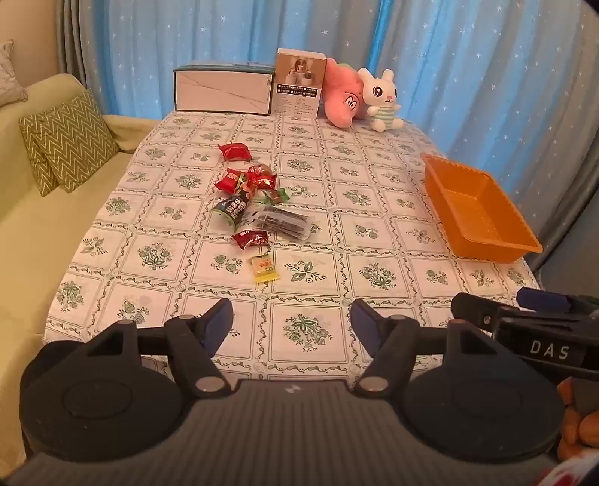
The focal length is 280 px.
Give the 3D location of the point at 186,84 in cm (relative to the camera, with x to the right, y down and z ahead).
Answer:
(-29.1, -41.6, 64.7)

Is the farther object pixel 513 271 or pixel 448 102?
pixel 448 102

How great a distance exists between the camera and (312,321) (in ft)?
1.028

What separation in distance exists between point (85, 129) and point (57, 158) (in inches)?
7.47

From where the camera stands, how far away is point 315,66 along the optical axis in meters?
0.652

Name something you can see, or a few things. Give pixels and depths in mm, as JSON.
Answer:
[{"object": "dark green-edged packet", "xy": [233, 209], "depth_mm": 398}, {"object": "small carton", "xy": [298, 84], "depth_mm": 689}, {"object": "yellow candy", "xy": [265, 268], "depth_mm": 345}, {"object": "dark red candy", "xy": [250, 238], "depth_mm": 373}, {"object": "empty orange tray", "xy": [483, 209], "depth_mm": 547}, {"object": "zigzag cushion", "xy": [67, 140], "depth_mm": 850}]

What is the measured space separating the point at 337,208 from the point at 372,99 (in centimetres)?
43.1

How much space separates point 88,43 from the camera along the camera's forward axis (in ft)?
2.808

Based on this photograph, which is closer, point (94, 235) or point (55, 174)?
point (94, 235)

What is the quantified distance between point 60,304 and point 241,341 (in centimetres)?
24.7

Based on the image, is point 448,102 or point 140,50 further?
point 140,50

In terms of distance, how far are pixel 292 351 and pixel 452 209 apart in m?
0.337

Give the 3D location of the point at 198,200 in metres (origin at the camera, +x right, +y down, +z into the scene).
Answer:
(-0.154, -0.058, 0.438)

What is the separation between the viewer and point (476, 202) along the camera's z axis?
0.566 m

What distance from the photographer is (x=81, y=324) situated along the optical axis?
25.3 centimetres

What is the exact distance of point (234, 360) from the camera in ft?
0.878

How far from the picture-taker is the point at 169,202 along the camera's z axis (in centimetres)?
42.5

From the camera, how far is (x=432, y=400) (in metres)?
0.050
